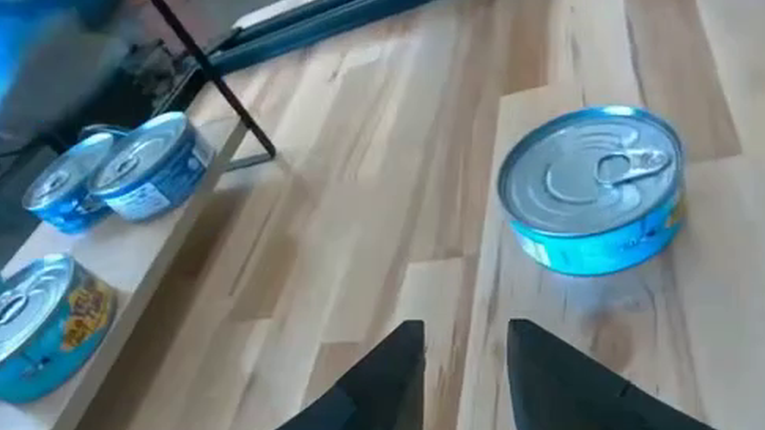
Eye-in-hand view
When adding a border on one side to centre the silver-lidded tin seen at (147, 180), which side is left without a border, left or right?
Right
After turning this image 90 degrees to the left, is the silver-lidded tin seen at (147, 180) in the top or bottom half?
Bottom
